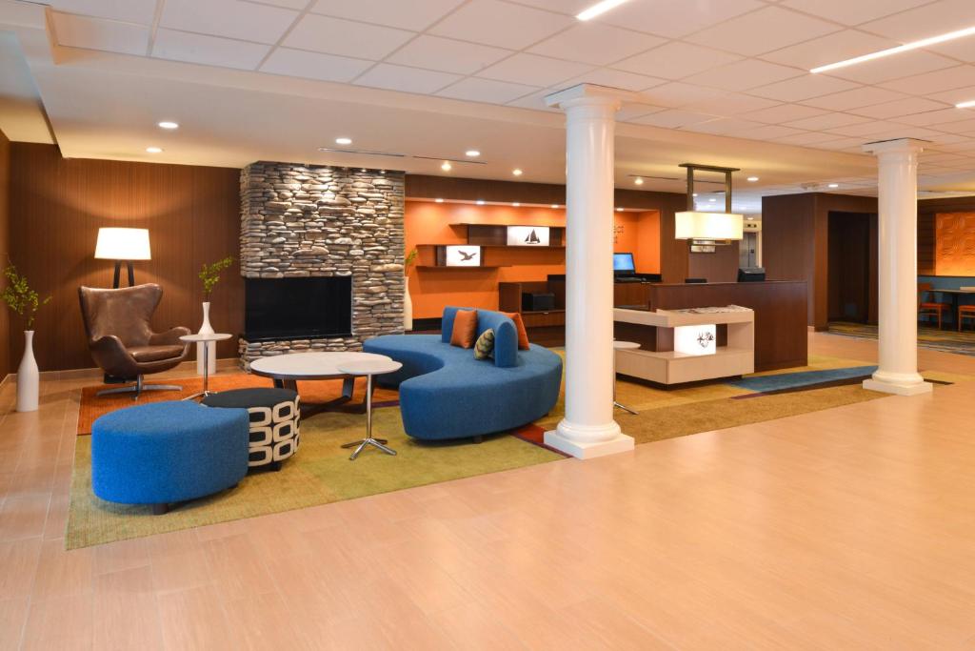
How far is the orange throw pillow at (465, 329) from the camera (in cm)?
697.7
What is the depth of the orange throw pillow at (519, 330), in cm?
660.9
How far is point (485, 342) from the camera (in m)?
6.05
